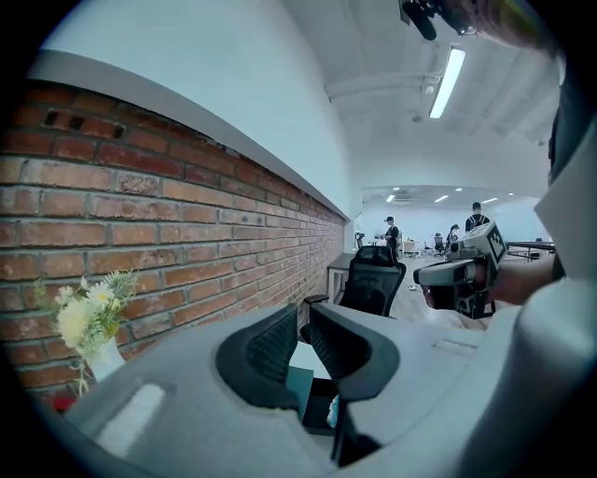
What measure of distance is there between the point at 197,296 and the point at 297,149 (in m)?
0.721

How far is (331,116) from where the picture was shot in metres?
1.341

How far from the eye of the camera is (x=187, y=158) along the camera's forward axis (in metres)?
0.309

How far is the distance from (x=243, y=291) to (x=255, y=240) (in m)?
0.218

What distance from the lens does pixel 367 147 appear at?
258.2cm

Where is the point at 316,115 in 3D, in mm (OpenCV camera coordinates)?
(130, -931, 879)

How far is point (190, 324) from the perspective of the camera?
31.9cm

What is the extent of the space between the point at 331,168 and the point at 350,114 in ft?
5.212

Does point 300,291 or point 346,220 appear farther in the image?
point 346,220

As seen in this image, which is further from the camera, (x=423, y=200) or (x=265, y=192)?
(x=423, y=200)

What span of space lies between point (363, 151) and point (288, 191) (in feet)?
9.144

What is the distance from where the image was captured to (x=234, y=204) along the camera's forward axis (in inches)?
19.02

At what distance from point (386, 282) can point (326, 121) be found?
154.7 centimetres

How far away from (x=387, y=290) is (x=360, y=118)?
2663 millimetres

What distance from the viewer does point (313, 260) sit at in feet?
4.032

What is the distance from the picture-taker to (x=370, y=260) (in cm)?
119.3

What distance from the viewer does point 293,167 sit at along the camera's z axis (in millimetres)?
589

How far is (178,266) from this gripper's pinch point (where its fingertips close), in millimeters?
393

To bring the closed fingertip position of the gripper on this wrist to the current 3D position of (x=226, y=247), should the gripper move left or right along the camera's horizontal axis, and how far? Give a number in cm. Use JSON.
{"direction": "left", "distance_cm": 26.4}

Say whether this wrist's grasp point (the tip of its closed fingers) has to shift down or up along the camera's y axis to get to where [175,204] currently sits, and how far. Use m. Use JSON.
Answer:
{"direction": "up", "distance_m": 0.138}

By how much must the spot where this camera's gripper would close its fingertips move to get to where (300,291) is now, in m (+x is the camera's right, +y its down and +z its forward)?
(0.000, 0.355, 0.890)

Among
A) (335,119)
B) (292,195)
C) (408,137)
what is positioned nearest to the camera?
(292,195)

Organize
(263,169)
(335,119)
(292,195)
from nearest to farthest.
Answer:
1. (263,169)
2. (292,195)
3. (335,119)

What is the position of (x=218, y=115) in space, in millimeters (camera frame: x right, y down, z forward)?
(-197, -295, 250)

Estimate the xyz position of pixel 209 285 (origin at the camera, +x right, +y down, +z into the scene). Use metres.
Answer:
(-0.289, 0.156, 0.393)

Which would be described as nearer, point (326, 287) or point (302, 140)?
point (302, 140)

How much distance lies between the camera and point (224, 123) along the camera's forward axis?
0.915 ft
